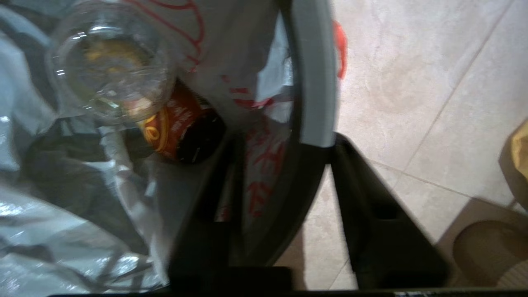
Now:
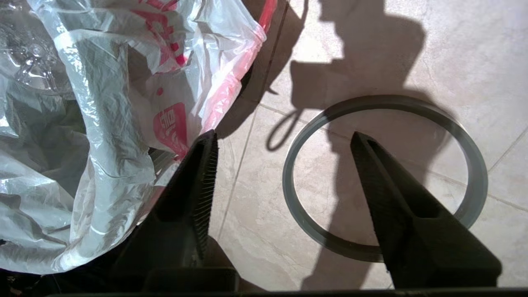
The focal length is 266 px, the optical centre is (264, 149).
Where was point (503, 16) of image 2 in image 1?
[421, 54]
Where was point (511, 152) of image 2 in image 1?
[423, 144]
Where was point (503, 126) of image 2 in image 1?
[420, 126]
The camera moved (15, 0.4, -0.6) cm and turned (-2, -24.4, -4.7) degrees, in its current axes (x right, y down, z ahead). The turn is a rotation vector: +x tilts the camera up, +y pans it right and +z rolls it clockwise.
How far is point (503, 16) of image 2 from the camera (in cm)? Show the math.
Same point in image 1: (421, 54)
Lens distortion: small
With the camera's turn undone = (421, 54) rotated by (2, 24.4, 4.7) degrees = (664, 17)
Disparity in x = 664 - 503 = 161 px
Pixels from centre = 664 - 264 = 400 px
Depth = (focal length · move right - pixels from centre · move ahead) / disparity = (266 · 15 - 400 · (-0.6)) / 161 = (3990 - (-240)) / 161 = 4230 / 161 = 26.3 cm
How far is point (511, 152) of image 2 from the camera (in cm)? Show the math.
Same point in image 1: (423, 144)
Lens distortion: small
With the camera's turn undone = (423, 144) rotated by (2, 24.4, 4.7) degrees = (648, 156)
Disparity in x = 648 - 511 = 137 px
Pixels from centre = 648 - 264 = 384 px
Depth = (focal length · move right - pixels from centre · move ahead) / disparity = (266 · 15 - 384 · (-0.6)) / 137 = (3990 - (-230.4)) / 137 = 4220.4 / 137 = 30.8 cm
